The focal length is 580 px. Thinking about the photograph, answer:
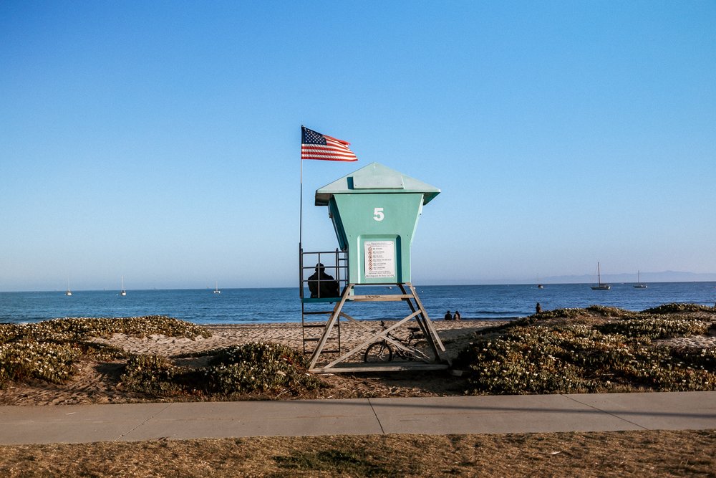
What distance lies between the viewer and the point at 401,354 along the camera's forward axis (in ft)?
40.2

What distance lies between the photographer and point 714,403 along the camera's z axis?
27.2 ft

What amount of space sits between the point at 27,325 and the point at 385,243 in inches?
546

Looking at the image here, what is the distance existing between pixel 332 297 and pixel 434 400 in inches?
123

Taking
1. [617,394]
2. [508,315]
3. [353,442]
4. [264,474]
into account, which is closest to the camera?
[264,474]

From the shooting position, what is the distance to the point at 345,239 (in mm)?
10758

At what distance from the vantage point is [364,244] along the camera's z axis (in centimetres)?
1080

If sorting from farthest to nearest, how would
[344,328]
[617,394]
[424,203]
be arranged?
[344,328], [424,203], [617,394]

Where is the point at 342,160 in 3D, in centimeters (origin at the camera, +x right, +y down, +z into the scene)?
(-31, -159, 1175)

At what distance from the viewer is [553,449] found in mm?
6074

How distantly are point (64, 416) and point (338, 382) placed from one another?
446cm

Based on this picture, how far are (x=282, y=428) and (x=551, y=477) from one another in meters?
3.32

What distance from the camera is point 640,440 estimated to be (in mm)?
6367

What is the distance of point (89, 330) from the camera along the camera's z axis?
1844cm

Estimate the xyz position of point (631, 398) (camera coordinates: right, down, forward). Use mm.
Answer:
(4199, 2444, 8852)

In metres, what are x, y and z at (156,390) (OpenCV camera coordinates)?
(-3.32, 2.49, 9.48)

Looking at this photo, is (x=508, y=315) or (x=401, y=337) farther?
(x=508, y=315)

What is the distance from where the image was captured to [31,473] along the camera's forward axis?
533 centimetres

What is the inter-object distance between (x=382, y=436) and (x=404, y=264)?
179 inches

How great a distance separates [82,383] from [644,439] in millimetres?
8815

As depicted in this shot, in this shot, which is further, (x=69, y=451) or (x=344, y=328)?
(x=344, y=328)

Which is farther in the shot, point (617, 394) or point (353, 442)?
point (617, 394)

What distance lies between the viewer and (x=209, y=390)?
9500 mm
